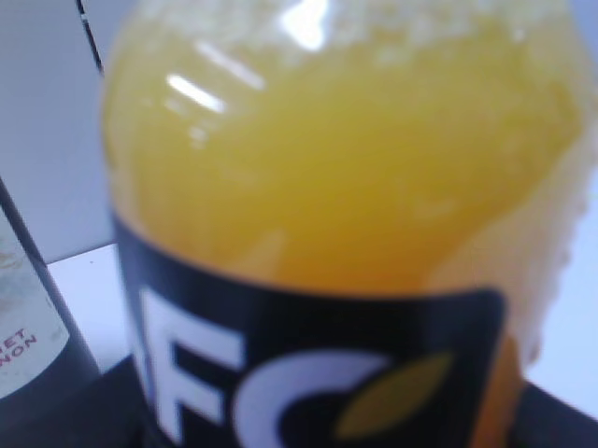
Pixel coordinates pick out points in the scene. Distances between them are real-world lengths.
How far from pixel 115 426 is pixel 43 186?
1.011 ft

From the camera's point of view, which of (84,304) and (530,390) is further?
(84,304)

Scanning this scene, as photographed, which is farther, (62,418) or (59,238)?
(59,238)

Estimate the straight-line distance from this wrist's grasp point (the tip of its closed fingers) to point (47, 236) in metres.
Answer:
0.29

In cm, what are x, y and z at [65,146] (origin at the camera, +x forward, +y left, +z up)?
(32.3, 16.5, 4.5)

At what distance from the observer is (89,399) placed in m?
0.07

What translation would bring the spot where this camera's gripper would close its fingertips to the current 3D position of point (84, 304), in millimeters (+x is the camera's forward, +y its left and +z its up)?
(174, 141, -28)

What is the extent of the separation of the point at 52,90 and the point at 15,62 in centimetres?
2.6

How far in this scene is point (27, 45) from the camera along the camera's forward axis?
0.954ft

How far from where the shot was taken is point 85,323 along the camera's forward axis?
280 millimetres

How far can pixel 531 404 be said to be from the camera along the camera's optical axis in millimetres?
72

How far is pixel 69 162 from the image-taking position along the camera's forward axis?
32.9 centimetres

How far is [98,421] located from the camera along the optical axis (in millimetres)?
67

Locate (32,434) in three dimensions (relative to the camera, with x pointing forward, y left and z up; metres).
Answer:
(0.063, 0.037, -0.031)

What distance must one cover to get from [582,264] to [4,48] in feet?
1.23

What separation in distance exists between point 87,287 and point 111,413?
26.9cm

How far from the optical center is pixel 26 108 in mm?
303

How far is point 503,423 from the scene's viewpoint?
0.07 m

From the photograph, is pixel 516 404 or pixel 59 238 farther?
pixel 59 238

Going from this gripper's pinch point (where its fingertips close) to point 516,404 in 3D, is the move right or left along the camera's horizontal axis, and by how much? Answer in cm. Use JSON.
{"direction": "right", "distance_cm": 3.1}

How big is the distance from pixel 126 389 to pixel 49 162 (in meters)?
0.29

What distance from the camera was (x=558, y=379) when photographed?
0.694 feet

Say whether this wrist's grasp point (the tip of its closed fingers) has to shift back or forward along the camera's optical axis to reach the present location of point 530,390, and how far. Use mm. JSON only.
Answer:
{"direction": "back", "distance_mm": 44}

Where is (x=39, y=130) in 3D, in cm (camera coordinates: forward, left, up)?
(31.1, 17.7, 5.4)

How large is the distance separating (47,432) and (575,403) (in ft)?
0.70
